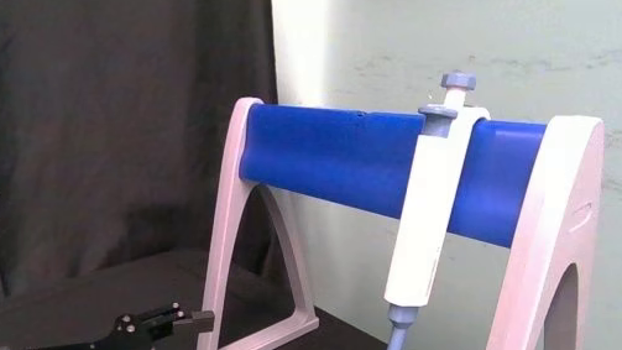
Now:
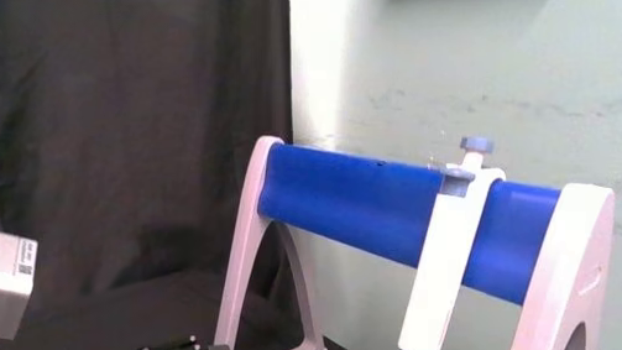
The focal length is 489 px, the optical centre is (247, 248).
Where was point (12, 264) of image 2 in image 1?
out of view
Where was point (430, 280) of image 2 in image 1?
[415, 226]
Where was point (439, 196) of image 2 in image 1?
[420, 137]
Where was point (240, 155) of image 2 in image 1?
[224, 128]
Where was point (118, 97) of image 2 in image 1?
[95, 72]
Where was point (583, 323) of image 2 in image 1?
[574, 264]
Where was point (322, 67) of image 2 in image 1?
[305, 38]
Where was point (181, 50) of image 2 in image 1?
[158, 21]
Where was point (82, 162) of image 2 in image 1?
[62, 141]
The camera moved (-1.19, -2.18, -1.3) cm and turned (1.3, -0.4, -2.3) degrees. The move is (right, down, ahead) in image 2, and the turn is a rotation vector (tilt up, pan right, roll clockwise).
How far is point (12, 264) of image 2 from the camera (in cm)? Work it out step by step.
Same point in image 1: out of view, so can't triangulate
Depth ≈ 24.2 cm
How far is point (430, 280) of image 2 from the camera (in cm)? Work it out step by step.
Same point in image 1: (415, 226)
Lens distortion: small
Without the rotation = (415, 226) rotated by (-1.3, 0.4, 2.3) degrees = (419, 244)
Disparity in y = 244 - 280 = -36 px
Pixels from centre = 244 - 248 = -4 px
Depth = (focal length × move down - pixels from centre × move ahead) / disparity = (489 × (-2.18) - (-4) × (-1.3)) / (-36) = (-1066.02 - 5.2) / (-36) = -1071.22 / (-36) = 29.8 cm
